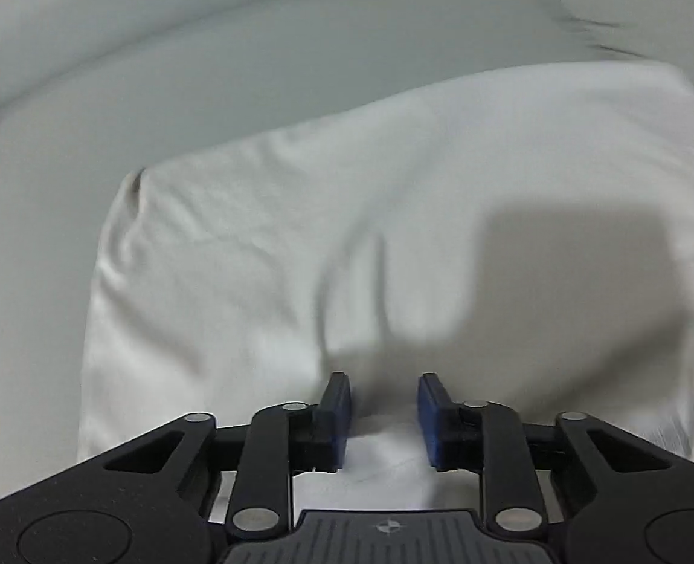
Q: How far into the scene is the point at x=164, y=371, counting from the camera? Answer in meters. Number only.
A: 0.205
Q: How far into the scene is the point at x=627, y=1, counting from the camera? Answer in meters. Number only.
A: 0.352
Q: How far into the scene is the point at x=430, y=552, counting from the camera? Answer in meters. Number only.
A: 0.053
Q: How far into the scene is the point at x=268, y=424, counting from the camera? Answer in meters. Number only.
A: 0.098
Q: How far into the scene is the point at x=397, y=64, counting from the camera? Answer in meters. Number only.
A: 0.362
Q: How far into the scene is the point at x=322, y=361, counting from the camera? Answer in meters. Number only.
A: 0.196
